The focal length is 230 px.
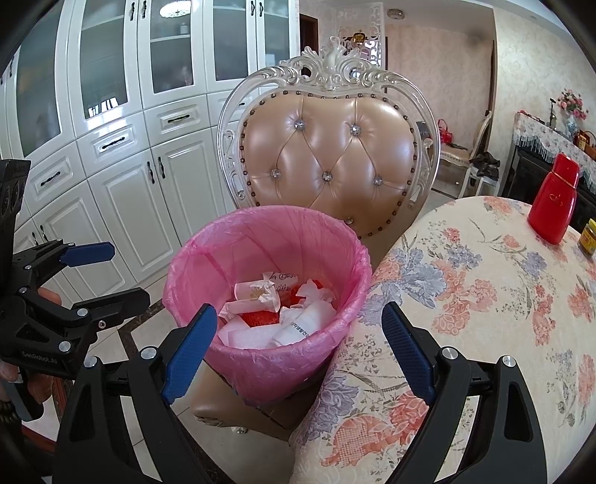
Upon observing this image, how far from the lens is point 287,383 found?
0.20m

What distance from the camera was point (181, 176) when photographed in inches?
45.01

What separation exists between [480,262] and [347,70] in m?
0.50

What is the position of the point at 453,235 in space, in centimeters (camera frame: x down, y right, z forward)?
(-2.0, 28.3, 35.3)

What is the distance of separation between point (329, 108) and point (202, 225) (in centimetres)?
120.4

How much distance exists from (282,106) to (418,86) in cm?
382.3

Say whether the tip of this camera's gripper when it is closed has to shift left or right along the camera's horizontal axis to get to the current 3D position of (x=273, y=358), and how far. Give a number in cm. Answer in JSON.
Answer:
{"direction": "left", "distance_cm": 2.2}

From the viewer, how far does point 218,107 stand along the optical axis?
43.66 inches

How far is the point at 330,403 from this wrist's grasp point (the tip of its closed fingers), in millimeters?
113

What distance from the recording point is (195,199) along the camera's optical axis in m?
1.28

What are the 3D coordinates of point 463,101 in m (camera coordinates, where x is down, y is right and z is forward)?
(-2.261, 2.556, 2.356)

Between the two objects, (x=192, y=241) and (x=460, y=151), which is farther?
(x=460, y=151)

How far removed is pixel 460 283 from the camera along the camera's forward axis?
10.45 inches

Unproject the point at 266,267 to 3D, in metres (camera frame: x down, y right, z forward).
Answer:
(0.037, -0.058, 0.407)

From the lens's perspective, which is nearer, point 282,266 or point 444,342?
point 444,342

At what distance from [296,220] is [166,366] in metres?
0.30

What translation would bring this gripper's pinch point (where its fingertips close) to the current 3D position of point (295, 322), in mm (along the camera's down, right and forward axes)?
(53, -6, 131)

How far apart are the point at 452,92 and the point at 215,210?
3.81 m

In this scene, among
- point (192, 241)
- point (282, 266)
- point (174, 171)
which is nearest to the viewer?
point (192, 241)

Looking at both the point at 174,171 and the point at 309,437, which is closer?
the point at 309,437

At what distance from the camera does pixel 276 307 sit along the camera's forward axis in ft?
1.15

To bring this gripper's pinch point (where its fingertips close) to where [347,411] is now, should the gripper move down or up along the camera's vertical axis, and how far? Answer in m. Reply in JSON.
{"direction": "down", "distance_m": 0.108}

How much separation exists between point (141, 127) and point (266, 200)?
0.89 meters

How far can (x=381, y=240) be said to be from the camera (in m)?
0.59

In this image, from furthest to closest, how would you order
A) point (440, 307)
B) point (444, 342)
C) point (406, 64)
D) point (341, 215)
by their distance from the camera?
point (406, 64), point (341, 215), point (440, 307), point (444, 342)

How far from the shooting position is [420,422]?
140 millimetres

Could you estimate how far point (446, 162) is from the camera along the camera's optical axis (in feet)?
7.63
